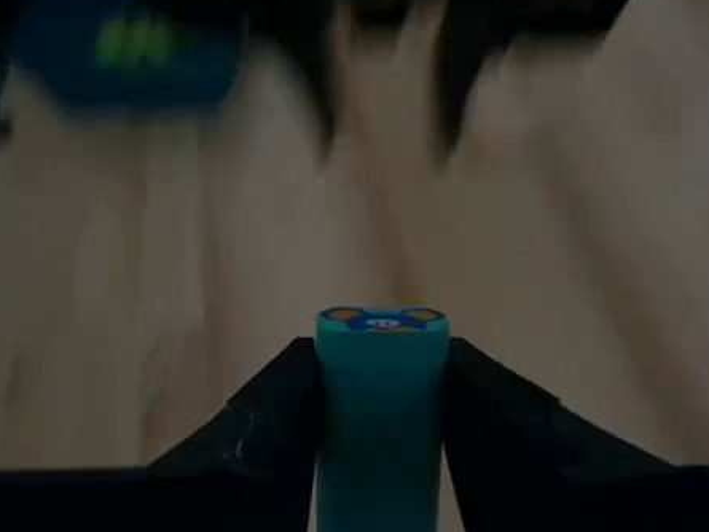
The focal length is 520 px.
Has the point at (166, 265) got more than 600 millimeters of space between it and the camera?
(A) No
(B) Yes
A
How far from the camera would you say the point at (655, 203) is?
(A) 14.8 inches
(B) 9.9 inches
A
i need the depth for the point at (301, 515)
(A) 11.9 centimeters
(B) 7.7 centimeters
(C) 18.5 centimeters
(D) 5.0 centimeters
B
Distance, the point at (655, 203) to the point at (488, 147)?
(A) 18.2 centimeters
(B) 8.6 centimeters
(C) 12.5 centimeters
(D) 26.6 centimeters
C
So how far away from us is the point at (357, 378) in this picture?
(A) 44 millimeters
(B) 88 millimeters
B
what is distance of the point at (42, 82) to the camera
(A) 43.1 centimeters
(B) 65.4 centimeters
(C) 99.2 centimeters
A
